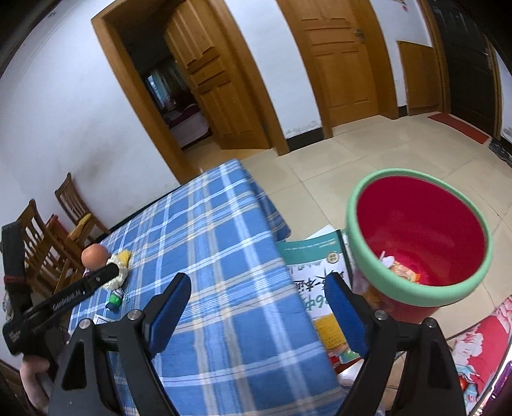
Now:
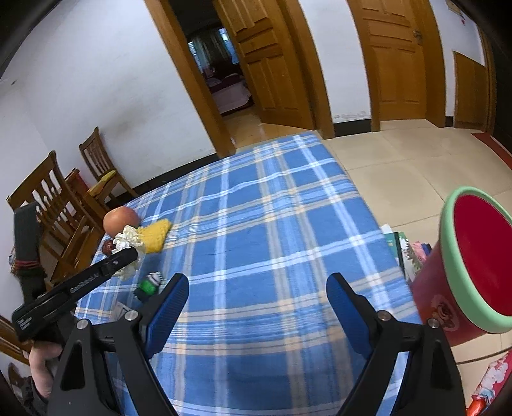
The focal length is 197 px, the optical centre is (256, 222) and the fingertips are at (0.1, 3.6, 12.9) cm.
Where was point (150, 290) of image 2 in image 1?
[117, 301]
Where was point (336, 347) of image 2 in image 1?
[225, 324]
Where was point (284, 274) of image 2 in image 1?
[194, 275]
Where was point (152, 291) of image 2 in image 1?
[119, 302]
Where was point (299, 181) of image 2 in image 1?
[214, 204]
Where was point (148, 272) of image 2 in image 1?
[114, 289]
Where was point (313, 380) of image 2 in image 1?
[211, 349]
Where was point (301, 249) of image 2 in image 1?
[207, 256]
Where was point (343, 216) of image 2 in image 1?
[240, 225]
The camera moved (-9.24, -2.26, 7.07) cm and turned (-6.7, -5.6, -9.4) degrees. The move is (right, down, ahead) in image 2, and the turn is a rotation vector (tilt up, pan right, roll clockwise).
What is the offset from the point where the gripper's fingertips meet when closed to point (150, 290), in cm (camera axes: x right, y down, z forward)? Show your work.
Match in image 1: (117, 301)
Lens distortion: too large to triangulate
Estimated depth ≈ 21.2 cm
Right of the camera ≈ -13.4 cm
Down from the camera ≈ 8.5 cm
Offset = (right, down, depth) - fingertips = (-13.4, 8.5, 21.2) - (0.1, 3.6, 12.9) = (-13.5, 4.9, 8.3) cm
Between the fingers? no
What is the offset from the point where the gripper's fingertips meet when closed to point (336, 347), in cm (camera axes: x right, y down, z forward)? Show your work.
Match in image 1: (225, 324)
Lens distortion: too large to triangulate
Estimated depth ≈ 12.6 cm
Right of the camera ≈ 6.4 cm
Down from the camera ≈ 10.1 cm
Offset = (right, down, depth) - fingertips = (6.4, 10.1, 12.6) - (0.1, 3.6, 12.9) = (6.3, 6.5, -0.3) cm
Between the fingers? no
